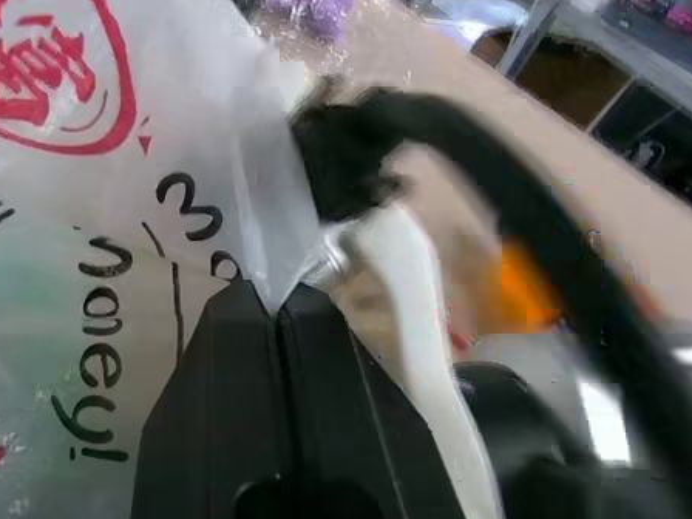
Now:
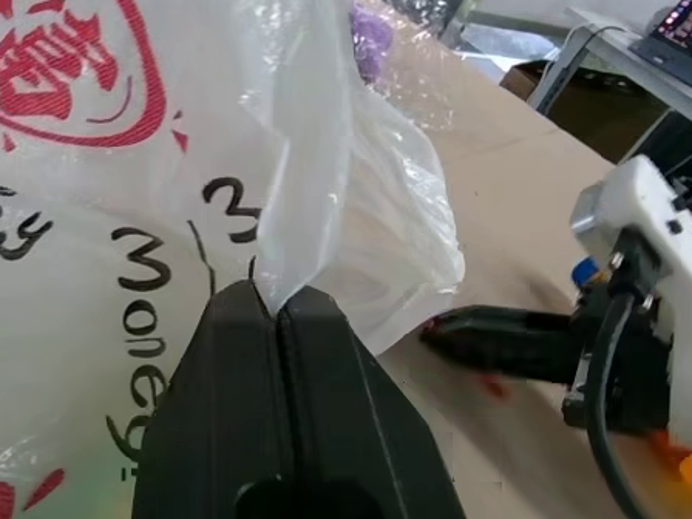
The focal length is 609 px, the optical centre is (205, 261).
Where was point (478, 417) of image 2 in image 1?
hidden
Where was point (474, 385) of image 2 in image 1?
hidden
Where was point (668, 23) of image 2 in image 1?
out of view
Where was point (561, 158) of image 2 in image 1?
[520, 118]
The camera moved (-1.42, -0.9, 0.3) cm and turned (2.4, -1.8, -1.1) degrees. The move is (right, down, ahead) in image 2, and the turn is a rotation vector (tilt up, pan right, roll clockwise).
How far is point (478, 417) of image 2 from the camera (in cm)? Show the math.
Match in image 1: hidden, so can't triangulate
Depth by eye ≈ 27.3 cm
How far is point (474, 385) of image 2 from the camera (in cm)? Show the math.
Match in image 1: hidden, so can't triangulate
Depth by eye ≈ 28.8 cm
